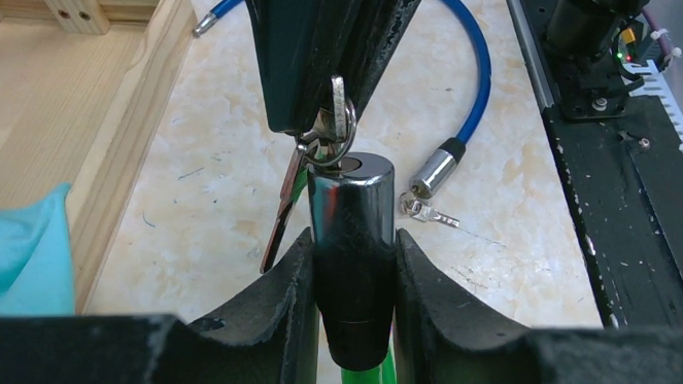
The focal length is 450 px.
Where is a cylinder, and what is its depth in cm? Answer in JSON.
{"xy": [351, 193], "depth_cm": 9.9}
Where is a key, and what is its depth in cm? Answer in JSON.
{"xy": [306, 142], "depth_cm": 10.5}
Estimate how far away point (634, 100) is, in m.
0.432
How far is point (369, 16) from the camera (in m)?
0.086
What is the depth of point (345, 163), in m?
0.107
